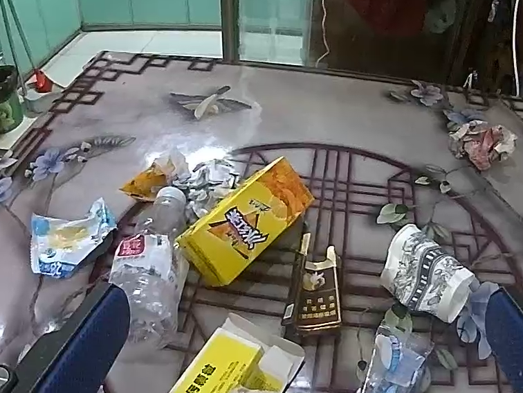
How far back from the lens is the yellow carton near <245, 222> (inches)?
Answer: 15.0 inches from the camera.
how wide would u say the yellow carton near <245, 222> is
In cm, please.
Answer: Maybe 5.7 centimeters.
